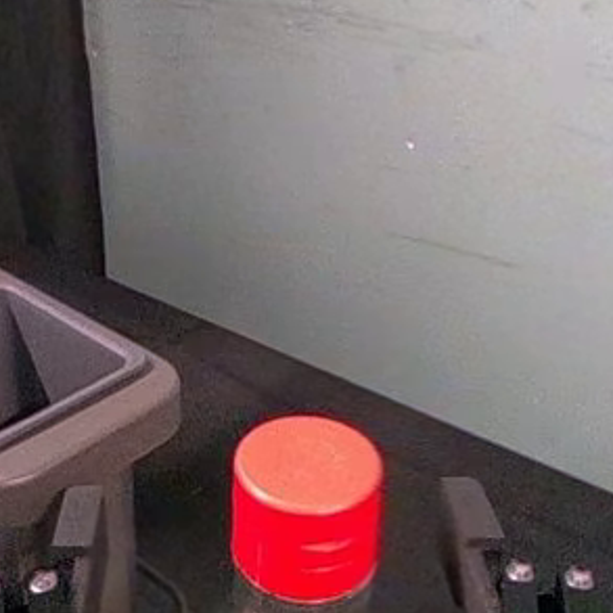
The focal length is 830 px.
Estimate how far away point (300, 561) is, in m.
0.155
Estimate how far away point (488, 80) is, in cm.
68.5
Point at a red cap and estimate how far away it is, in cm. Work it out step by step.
Location: (308, 475)
Edge pixels: (307, 417), (307, 601)
Apparent size = 601 − 417 = 184 px
True size ≈ 3.5 cm
Distance from the camera = focal length × true size ÷ apparent size = 830 × 3.5 ÷ 184 = 15.8 cm
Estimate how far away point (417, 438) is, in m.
0.441
